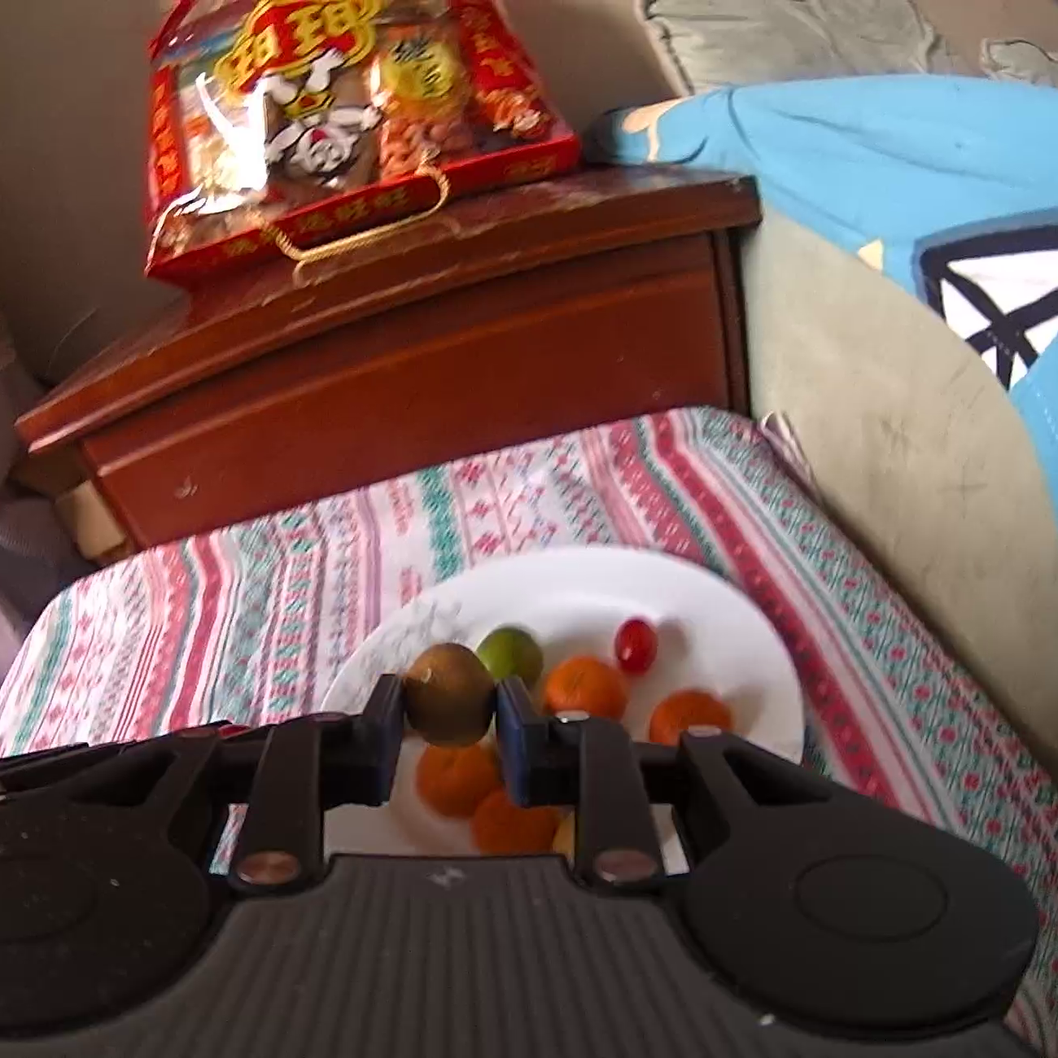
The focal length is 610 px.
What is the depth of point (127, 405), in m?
0.33
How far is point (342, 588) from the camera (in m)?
0.35
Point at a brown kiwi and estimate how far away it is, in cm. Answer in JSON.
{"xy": [447, 684], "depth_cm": 13.5}
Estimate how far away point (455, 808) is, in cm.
20.8
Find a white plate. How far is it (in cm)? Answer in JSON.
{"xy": [569, 596], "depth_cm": 29.2}
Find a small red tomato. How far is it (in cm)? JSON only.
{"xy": [637, 640], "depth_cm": 24.4}
